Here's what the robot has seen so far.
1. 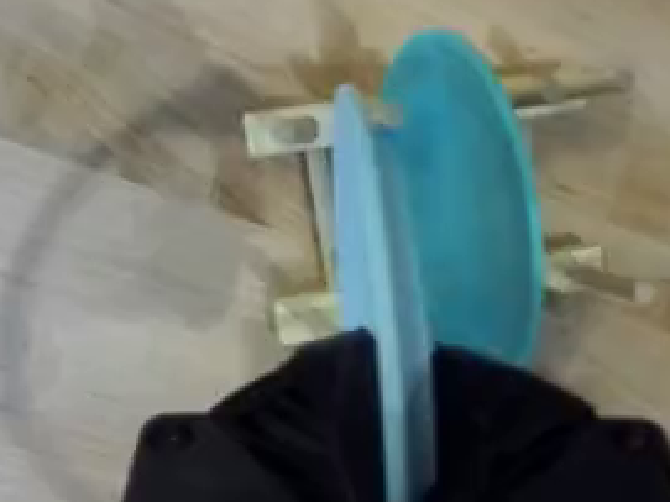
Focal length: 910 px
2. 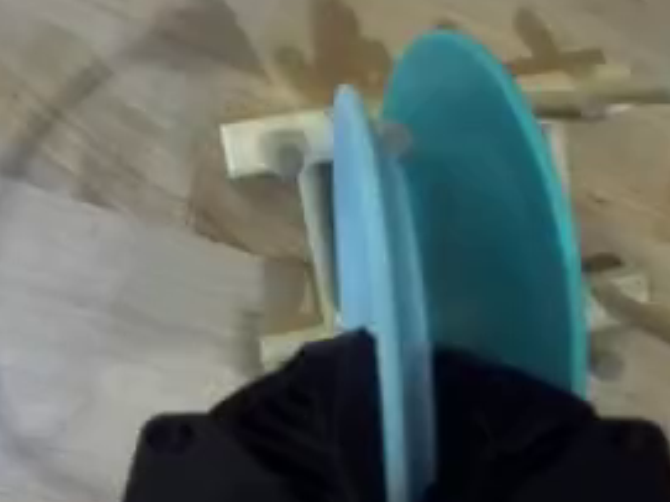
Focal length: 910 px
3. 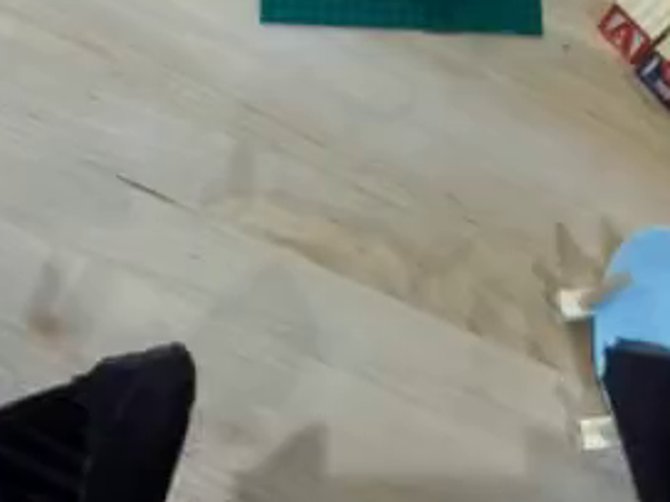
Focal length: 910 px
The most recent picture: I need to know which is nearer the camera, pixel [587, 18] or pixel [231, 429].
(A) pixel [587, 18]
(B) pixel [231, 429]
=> (B) pixel [231, 429]
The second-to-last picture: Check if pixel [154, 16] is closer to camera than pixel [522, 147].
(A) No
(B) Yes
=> (A) No
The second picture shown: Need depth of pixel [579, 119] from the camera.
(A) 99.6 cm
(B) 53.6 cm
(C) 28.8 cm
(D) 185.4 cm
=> (C) 28.8 cm
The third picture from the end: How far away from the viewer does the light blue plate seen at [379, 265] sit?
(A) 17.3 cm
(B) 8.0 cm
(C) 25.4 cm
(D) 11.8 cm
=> (A) 17.3 cm
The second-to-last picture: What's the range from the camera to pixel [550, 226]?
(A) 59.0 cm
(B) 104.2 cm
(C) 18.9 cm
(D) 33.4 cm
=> (C) 18.9 cm
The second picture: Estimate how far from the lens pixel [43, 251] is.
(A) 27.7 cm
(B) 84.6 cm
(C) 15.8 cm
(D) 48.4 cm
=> (A) 27.7 cm
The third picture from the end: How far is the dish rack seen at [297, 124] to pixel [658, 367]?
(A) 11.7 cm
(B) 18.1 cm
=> (B) 18.1 cm
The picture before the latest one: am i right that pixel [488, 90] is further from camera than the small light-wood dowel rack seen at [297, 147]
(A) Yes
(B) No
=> (B) No
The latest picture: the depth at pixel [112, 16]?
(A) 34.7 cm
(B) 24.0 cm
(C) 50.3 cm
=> (C) 50.3 cm
